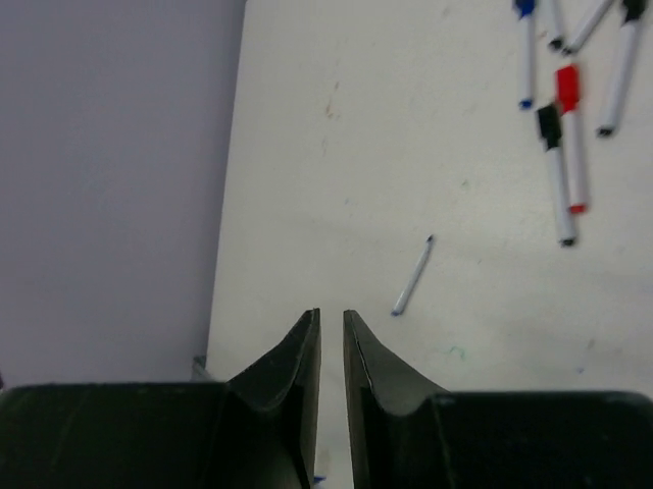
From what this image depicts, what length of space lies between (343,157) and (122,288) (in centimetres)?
47.0

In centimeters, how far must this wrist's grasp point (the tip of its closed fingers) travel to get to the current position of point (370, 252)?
29.3

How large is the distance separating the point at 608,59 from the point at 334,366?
0.388m

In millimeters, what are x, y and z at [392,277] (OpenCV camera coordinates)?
(59, 27, 412)

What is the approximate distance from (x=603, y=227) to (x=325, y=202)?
12.16 inches

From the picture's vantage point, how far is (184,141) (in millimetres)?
722

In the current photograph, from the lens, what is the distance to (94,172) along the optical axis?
0.644 m

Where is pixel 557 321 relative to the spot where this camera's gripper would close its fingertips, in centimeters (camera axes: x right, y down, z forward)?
(16.2, 3.3, 13.8)

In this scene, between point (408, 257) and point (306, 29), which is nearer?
point (408, 257)

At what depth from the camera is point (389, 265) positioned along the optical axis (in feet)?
1.368

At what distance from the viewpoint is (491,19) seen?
0.338 m

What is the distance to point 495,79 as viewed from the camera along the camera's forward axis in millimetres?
333

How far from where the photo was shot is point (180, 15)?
0.690 metres

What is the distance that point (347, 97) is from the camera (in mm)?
482

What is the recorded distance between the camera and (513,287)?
0.313 metres

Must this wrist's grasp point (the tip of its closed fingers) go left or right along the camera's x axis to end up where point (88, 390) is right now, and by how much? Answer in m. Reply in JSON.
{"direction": "left", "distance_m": 0.020}

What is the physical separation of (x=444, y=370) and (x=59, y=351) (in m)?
0.623

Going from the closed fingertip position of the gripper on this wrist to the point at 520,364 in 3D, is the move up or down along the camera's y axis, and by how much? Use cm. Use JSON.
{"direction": "down", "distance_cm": 6.9}

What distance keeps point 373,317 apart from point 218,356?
415 mm

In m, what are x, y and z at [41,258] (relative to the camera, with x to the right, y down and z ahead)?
(-0.456, 0.012, 0.617)

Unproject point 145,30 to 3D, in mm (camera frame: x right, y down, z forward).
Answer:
(-315, -368, 660)

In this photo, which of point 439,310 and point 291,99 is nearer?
point 439,310

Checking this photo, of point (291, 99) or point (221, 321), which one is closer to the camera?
point (291, 99)

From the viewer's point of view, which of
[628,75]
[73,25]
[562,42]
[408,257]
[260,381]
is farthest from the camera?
[73,25]

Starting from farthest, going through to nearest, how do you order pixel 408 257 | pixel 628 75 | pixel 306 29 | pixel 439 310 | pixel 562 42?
pixel 306 29
pixel 408 257
pixel 439 310
pixel 562 42
pixel 628 75

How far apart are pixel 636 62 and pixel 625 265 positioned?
13.1cm

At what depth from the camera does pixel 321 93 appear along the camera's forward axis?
1.712ft
